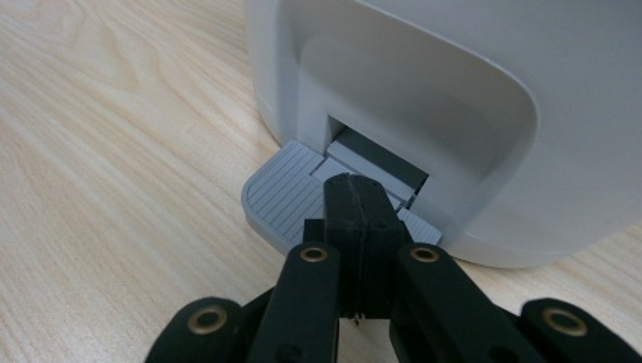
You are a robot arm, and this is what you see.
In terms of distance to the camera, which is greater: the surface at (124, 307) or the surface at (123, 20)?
The surface at (123, 20)
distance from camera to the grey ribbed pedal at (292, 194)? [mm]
Around 120 millimeters
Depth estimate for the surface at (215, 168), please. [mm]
Around 139 millimeters
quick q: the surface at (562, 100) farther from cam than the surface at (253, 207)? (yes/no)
No
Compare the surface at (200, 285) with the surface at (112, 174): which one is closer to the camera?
The surface at (200, 285)
